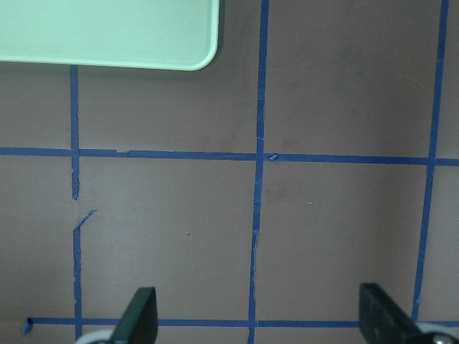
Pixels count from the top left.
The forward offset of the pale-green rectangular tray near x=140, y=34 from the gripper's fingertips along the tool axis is 280 mm.
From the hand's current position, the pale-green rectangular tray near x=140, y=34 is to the left.
